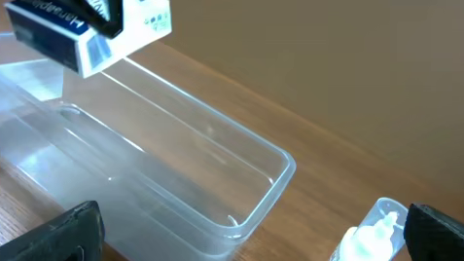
<question>How far does the TCP still need to travel forward to reach the level of the white bottle?
1: 171 mm 2: 83 mm</question>
<answer>2</answer>
<question>Which direction along each gripper axis, and how far, to get the fingertips on the blue-and-white box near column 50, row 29?
1: left 157 mm, up 24 mm, forward 157 mm 2: right 157 mm, down 24 mm, forward 157 mm 3: right 157 mm, up 24 mm, forward 157 mm 4: left 157 mm, down 24 mm, forward 157 mm</question>
<answer>1</answer>
<question>what in-plane offset gets the end effector aligned with the white bottle in the wrist cam view
1: right 68 mm, up 122 mm 2: right 68 mm, down 122 mm 3: left 68 mm, down 122 mm 4: left 68 mm, up 122 mm</question>
<answer>2</answer>
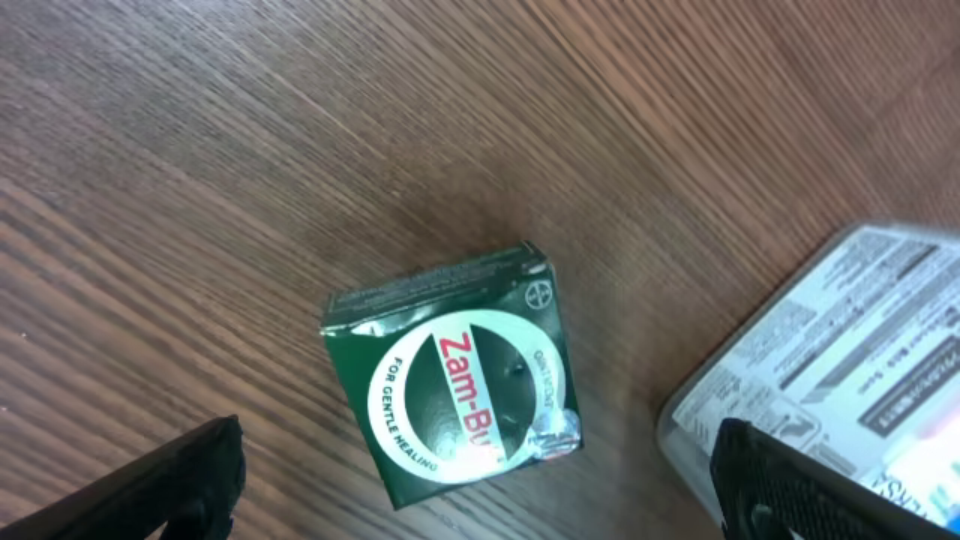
<question>How far does the TCP still need to travel forward to reach the level of the small dark green Zam-Buk box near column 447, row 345?
1: 74 mm 2: 158 mm 3: 35 mm</question>
<answer>3</answer>
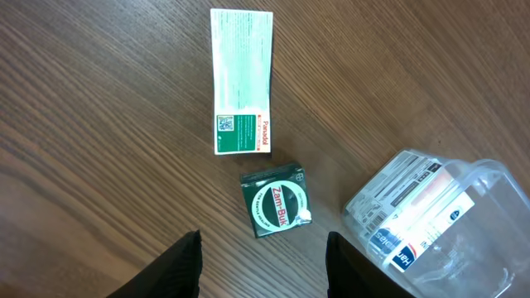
<question>How far does the TCP still need to travel forward to reach the level of the green-and-white box near column 242, row 27?
1: 88 mm 2: 168 mm</question>
<answer>2</answer>
